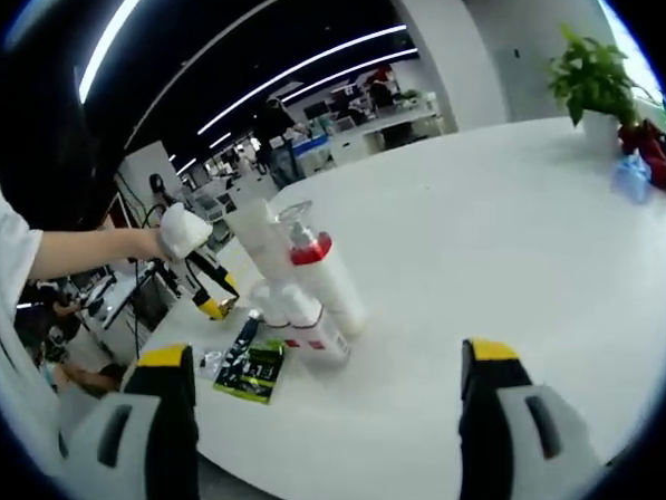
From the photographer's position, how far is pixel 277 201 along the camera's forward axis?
41.33 inches

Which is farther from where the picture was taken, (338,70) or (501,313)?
(338,70)

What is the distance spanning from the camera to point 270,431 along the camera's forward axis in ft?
0.629

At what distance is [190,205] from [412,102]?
14.988 ft

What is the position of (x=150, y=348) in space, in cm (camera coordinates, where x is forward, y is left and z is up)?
(42.1, 46.2, -25.8)

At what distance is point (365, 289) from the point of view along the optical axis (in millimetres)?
332

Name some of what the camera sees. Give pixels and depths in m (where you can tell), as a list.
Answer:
- potted plant (594, 74)
- sachet (251, 368): 0.278 m
- bottles (301, 296): 0.200 m

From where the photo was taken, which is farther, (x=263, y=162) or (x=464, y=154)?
(x=263, y=162)

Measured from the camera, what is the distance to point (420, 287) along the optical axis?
0.291 meters

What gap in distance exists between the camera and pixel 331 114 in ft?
13.277

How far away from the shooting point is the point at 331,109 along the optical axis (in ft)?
13.688

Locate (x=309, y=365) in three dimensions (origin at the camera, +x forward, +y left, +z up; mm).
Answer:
(256, 27, -139)

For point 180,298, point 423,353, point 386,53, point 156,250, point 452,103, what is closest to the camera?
point 423,353

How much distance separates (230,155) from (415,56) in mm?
4725

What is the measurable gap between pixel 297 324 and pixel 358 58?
5724 millimetres

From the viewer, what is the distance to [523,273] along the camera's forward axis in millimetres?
219

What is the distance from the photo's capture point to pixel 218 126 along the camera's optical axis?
435.9 cm

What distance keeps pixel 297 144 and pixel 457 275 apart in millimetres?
2836
